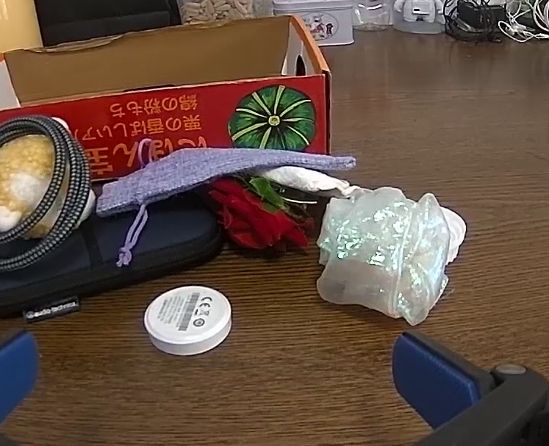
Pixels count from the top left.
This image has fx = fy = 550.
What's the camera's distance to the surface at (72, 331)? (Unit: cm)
Approx. 25.7 cm

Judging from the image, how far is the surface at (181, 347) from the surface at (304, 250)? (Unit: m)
Approx. 0.098 m

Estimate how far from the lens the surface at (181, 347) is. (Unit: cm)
Approx. 23.8 cm

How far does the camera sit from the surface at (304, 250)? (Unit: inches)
Approx. 12.0 in

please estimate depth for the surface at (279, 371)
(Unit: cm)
Approx. 23.1 cm

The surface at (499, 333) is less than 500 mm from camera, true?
Yep

